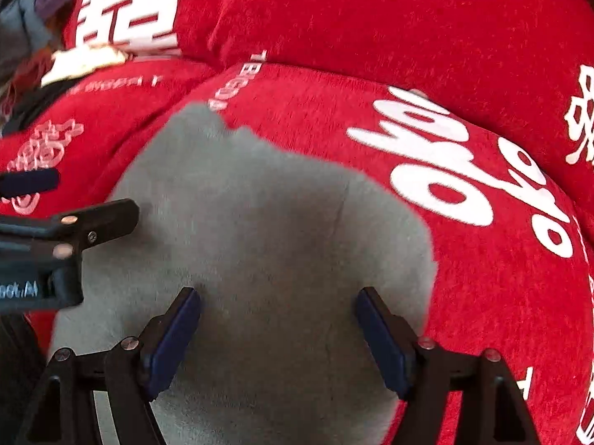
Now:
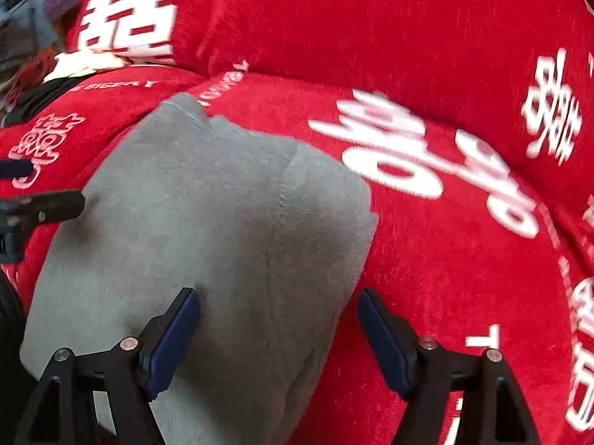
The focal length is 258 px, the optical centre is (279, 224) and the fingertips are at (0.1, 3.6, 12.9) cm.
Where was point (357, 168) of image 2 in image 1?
[408, 192]
